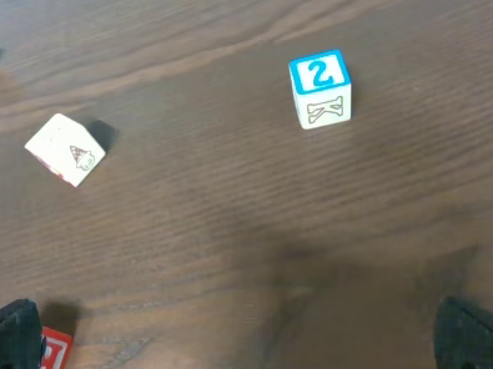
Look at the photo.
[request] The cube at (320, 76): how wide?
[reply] 3.1 centimeters
